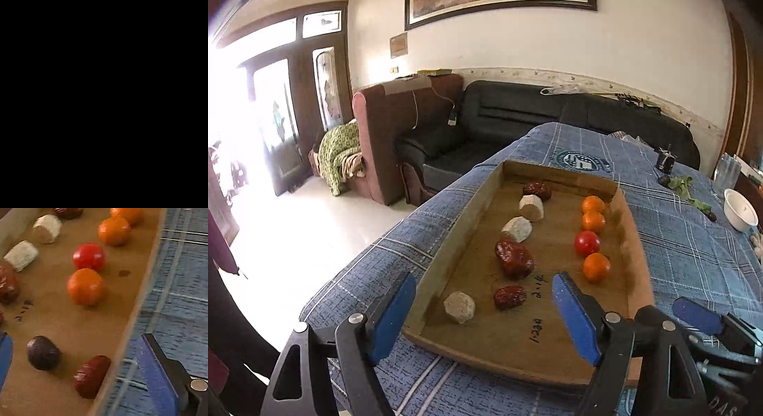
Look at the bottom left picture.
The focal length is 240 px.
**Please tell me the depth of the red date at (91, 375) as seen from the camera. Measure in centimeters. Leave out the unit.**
15.5

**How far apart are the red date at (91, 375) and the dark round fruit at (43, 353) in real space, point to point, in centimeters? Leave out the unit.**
4.1

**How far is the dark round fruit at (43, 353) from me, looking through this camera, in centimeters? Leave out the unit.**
17.0

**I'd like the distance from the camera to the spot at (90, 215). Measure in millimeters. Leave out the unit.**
292

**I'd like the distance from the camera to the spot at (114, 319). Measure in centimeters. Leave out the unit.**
19.6

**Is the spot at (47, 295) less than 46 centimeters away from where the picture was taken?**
yes

